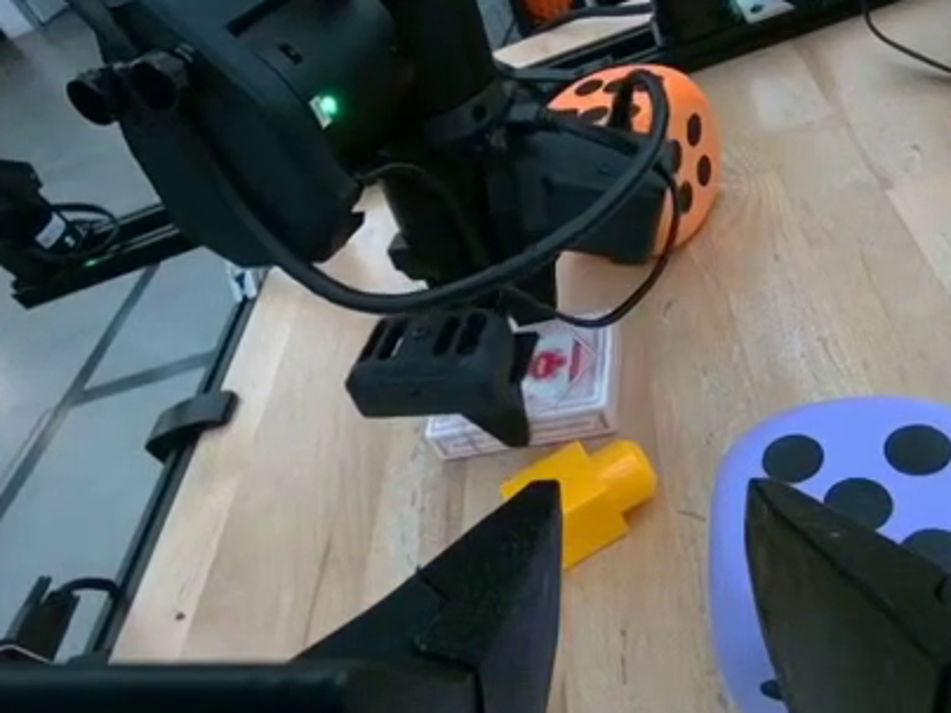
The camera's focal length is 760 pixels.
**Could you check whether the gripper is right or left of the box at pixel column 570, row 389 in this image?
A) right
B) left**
A) right

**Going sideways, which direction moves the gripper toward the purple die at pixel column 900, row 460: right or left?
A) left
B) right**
B) right

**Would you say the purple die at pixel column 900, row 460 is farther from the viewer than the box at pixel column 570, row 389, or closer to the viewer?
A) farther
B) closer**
B) closer

